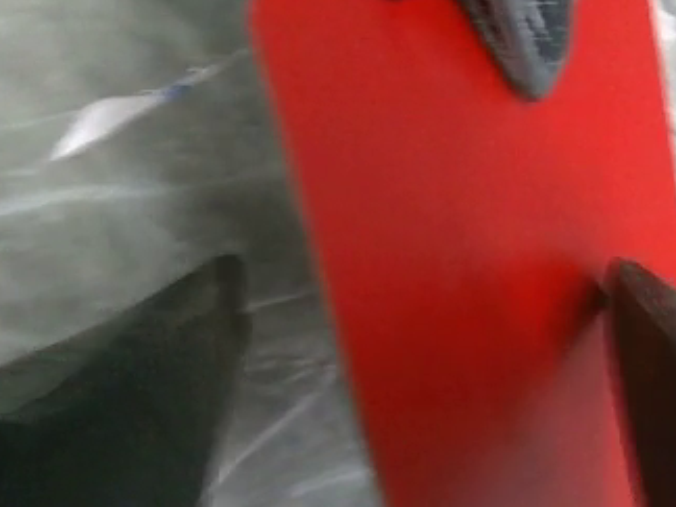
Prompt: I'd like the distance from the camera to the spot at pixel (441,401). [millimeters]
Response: 118 millimeters

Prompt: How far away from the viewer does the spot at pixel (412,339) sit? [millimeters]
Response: 113 millimeters

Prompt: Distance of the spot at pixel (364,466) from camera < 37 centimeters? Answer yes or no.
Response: Yes

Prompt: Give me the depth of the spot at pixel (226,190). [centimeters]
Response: 18.4 centimeters

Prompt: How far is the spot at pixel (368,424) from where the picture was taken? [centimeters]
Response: 11.0 centimeters

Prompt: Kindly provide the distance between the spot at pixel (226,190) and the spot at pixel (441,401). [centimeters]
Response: 8.4 centimeters

